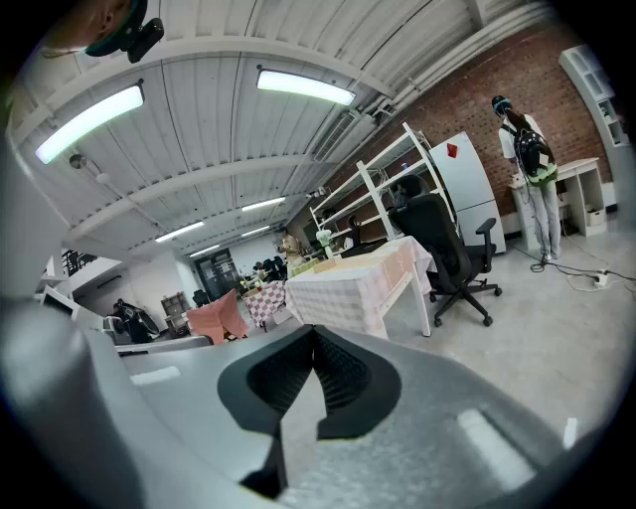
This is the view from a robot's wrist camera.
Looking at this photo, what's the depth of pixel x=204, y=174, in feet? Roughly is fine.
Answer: 6 feet.
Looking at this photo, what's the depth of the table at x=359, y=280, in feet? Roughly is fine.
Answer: 2 feet.
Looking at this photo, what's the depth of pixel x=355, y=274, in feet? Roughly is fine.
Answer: 2 feet.
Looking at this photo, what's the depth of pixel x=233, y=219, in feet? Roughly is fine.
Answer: 15 feet.
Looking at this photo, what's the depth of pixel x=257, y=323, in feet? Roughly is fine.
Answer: 6 feet.
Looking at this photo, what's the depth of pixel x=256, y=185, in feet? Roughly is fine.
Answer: 11 feet.
